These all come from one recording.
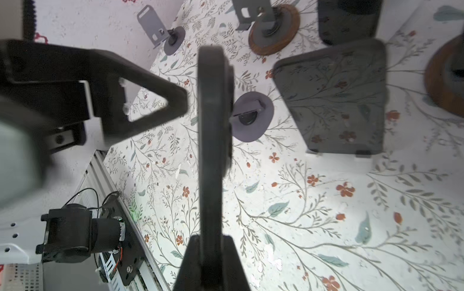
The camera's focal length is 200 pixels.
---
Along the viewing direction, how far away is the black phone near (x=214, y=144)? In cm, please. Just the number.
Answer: 5.6
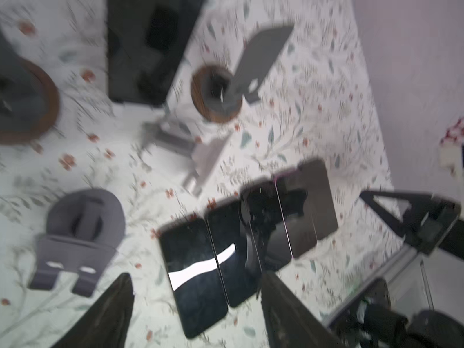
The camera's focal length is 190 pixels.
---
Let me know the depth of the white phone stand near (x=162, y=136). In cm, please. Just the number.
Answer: 23.5
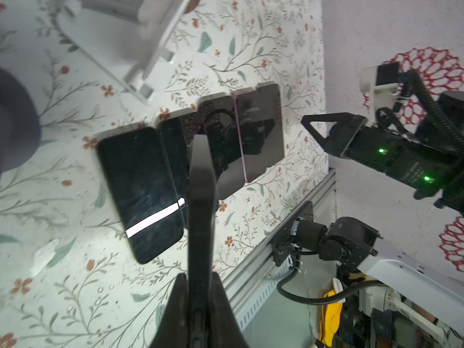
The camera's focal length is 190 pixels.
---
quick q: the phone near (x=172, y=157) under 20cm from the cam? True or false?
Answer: false
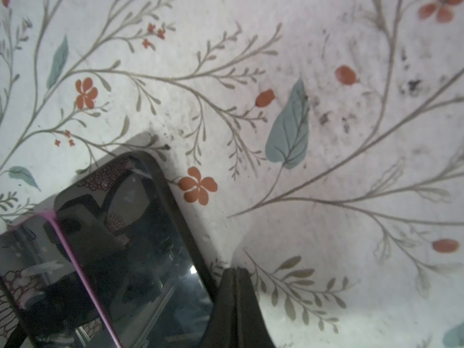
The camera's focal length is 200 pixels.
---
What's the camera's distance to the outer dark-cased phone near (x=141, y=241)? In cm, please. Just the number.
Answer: 9.7
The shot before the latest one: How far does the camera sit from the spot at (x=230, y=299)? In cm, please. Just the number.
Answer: 36.2
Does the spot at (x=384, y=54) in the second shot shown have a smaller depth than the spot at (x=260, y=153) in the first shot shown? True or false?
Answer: false
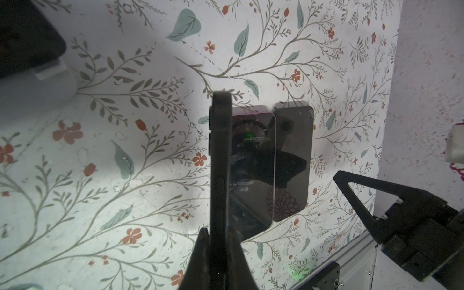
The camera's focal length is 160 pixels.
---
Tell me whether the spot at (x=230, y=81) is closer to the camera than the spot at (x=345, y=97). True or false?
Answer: true
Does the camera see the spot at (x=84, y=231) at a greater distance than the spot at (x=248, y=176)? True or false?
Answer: false
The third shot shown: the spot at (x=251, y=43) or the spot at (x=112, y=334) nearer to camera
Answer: spot at (x=112, y=334)
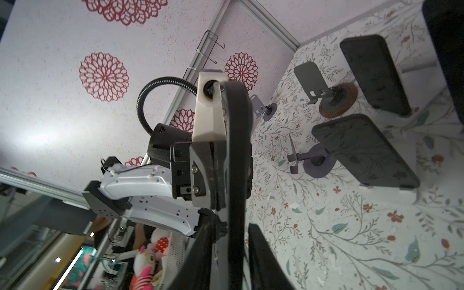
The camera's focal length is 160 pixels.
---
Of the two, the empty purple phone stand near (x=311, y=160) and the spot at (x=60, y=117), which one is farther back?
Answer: spot at (x=60, y=117)
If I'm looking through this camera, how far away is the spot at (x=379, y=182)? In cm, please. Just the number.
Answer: 24.9
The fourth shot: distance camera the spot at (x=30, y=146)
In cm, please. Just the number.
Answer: 12.1
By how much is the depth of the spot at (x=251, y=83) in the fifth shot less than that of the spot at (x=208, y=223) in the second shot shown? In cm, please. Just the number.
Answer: 10.5
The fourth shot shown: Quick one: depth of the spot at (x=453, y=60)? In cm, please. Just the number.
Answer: 6.2
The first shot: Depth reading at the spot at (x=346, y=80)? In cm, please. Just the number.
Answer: 14.9
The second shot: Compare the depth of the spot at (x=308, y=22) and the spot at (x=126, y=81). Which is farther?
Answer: spot at (x=308, y=22)
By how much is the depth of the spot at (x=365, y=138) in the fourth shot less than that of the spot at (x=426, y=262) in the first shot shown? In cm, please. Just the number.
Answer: 13.2
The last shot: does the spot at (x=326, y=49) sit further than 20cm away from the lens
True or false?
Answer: true
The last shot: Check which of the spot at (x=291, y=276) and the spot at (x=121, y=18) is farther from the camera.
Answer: spot at (x=121, y=18)
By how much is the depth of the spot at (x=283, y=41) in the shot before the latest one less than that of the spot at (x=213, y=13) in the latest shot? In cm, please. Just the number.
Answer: 47.7
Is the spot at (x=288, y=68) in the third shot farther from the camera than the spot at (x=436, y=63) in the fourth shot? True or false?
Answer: true
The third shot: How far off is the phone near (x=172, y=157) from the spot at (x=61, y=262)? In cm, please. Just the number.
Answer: 15.4
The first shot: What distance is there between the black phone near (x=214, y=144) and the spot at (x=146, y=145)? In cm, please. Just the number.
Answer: 47.1
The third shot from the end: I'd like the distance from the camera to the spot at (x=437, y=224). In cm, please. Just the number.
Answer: 7.2
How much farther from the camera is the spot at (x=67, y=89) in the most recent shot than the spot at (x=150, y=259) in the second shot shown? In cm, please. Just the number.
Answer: 36.5
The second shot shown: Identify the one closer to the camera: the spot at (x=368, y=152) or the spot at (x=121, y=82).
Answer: spot at (x=121, y=82)
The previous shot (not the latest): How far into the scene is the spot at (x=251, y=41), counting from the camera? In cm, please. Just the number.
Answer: 17.5
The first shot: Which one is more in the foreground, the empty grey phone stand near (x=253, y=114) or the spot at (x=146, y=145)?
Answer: empty grey phone stand near (x=253, y=114)
